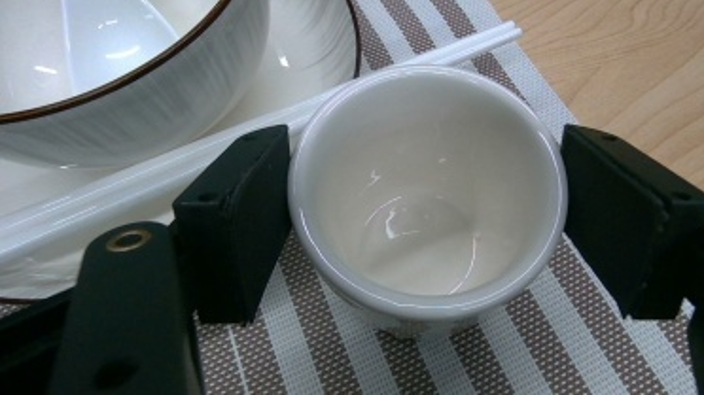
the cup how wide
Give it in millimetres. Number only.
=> 63
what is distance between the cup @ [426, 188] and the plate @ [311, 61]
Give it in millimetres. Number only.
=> 88
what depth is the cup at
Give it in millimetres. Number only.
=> 137
